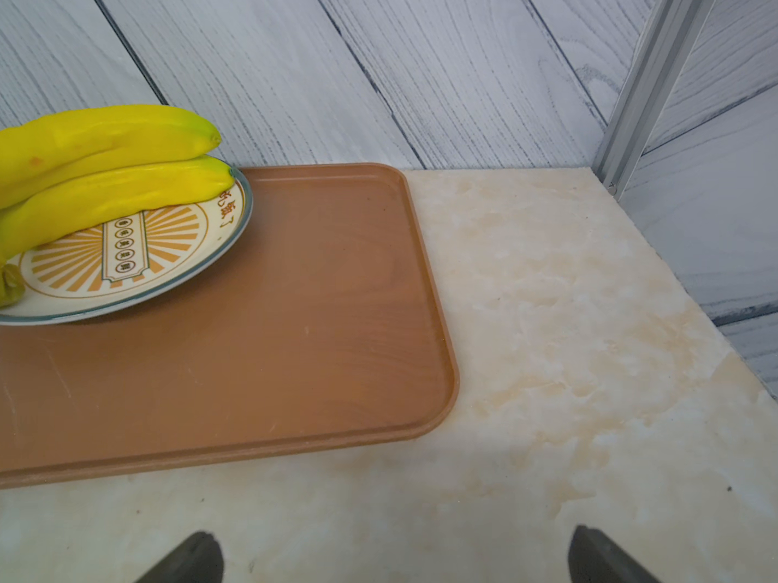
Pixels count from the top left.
The forward offset of the tray near (220, 376) from the gripper's fingertips along the gripper's axis is eleven centimetres.
To bring the tool in line with the tray near (220, 376), nudge it left.
